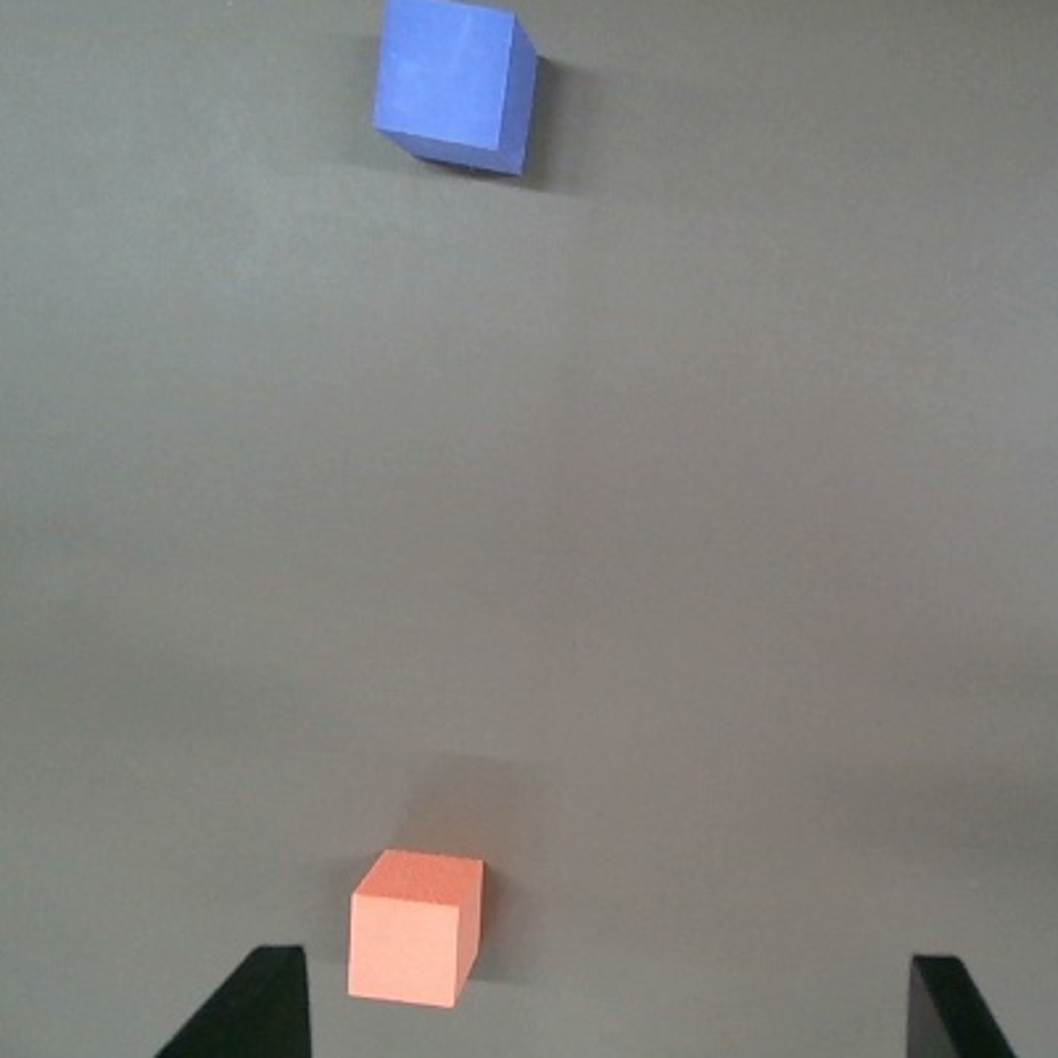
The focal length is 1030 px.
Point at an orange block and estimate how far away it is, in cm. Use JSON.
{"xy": [415, 930], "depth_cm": 56.2}
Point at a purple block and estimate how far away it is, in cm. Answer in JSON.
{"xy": [457, 83], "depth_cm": 46.9}
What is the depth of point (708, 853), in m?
0.610
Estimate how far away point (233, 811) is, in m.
0.614
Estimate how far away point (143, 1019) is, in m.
0.646
